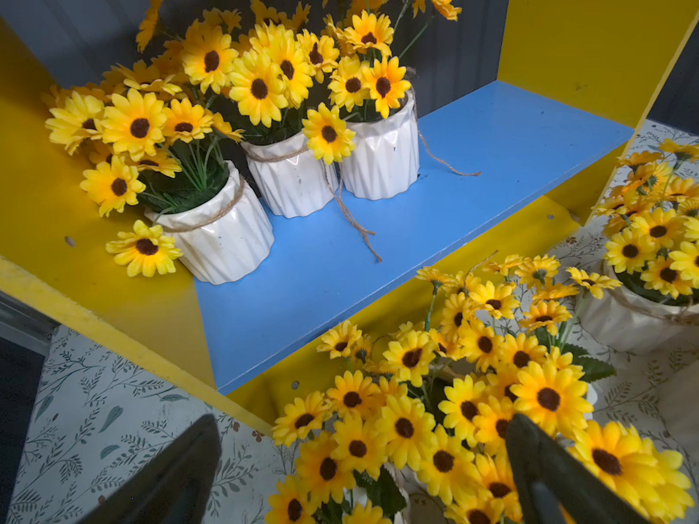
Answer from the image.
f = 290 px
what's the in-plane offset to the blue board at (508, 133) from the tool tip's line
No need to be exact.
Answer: Right by 18 cm and up by 6 cm
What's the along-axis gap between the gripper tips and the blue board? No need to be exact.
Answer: 33 cm
